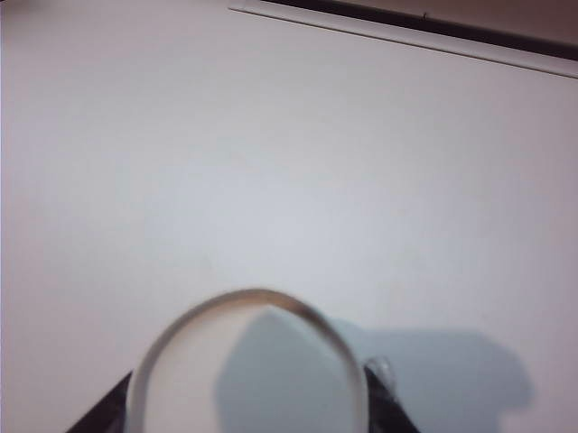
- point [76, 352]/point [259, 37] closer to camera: point [76, 352]
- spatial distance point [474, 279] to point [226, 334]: 13.6 centimetres
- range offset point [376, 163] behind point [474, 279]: 3.5 centimetres
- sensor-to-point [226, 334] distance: 10.2 centimetres
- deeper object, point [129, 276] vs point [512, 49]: point [512, 49]
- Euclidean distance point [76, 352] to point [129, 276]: 3.9 centimetres
